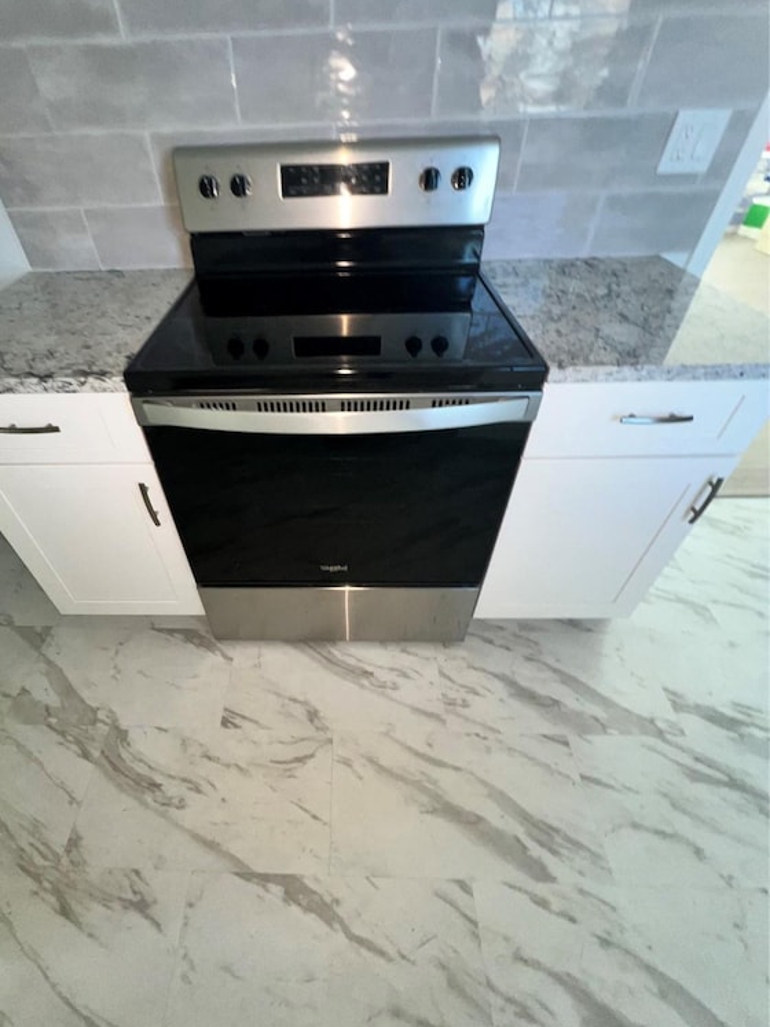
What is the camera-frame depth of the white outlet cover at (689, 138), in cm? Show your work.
Opposite edges: (657, 174), (730, 110)
Actual size across the view ≈ 21.4 cm
Size in the image = sqrt((730 - 657)^2 + (174 - 110)^2) = 97 px
Focal length ≈ 500 px
Distance from the camera = focal length * actual size / size in the image = 500 * 21.4 / 97 = 110.3 cm
